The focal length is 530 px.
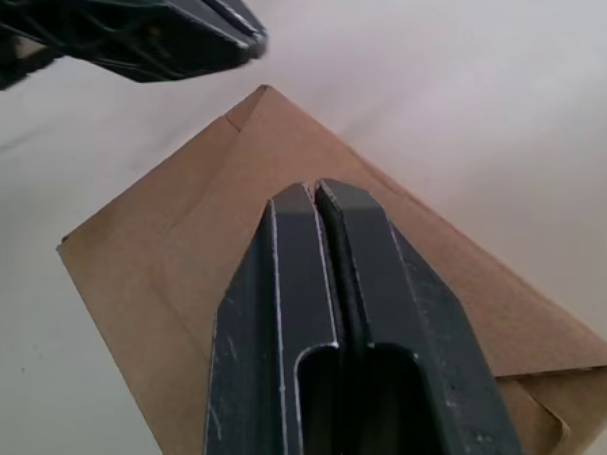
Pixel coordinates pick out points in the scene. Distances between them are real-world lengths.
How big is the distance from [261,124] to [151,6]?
0.038 m

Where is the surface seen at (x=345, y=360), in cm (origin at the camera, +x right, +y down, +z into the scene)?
(0.5, 1.5, 6.3)

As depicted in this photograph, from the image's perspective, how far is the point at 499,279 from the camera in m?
0.095

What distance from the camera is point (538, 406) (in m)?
0.083

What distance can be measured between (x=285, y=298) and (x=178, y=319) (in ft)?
0.168

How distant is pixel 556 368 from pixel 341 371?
0.041m

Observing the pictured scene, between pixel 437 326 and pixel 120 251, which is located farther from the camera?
pixel 120 251

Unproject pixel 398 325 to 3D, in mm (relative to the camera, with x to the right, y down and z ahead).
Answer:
(11, 11, 63)

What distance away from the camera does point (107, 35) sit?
11.1cm

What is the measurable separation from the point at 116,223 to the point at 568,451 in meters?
0.101

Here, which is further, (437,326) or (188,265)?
(188,265)

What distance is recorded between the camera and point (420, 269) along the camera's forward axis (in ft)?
0.236

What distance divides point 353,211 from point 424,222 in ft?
0.103

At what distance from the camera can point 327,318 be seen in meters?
0.064

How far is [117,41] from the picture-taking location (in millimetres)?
112

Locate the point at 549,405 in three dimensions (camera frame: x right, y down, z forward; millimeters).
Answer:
(36, 26, 83)

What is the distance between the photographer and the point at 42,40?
11.7cm

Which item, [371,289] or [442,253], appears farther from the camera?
[442,253]

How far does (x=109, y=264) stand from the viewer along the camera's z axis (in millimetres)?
123

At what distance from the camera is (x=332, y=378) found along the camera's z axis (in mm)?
63
